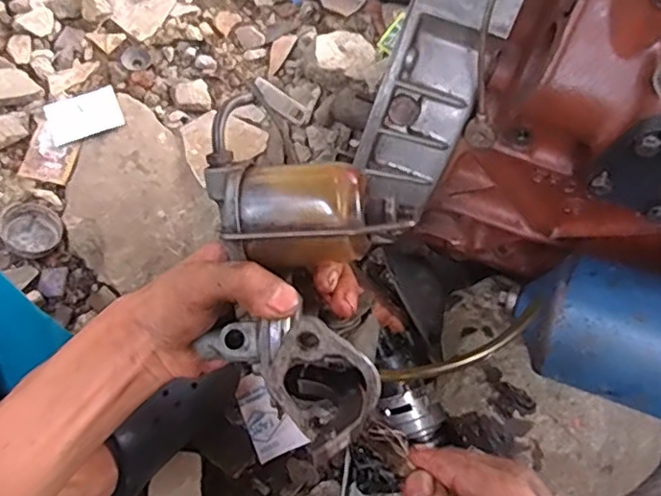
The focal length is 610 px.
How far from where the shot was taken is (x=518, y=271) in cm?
64.4

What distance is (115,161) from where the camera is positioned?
2.767 feet

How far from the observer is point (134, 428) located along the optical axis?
600 millimetres

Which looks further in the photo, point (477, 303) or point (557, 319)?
point (477, 303)

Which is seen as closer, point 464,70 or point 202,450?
point 464,70

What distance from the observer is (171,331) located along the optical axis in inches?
12.62

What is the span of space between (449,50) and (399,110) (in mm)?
57

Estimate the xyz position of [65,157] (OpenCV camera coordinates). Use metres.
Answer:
(-0.372, -0.126, 0.843)

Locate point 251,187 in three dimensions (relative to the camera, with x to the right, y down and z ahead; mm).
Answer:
(-38, -29, 295)

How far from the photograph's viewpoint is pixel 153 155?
0.843 m

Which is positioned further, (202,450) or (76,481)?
(202,450)

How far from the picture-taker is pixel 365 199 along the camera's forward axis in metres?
0.294

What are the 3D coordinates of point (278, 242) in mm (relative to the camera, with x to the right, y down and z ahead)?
(-25, -2, 289)

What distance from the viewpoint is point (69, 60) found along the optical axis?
0.926 metres

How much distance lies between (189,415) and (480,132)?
41.7cm

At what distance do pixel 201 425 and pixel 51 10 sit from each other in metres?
0.691

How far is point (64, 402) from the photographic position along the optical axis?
1.098 ft

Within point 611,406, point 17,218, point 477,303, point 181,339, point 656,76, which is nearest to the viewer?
point 181,339

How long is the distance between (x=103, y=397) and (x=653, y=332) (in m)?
0.385

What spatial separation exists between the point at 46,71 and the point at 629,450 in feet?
2.959

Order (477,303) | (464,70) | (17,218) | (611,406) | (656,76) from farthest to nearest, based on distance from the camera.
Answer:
(17,218), (477,303), (611,406), (464,70), (656,76)

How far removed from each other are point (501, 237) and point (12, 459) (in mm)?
465

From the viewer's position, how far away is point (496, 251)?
64.2 centimetres
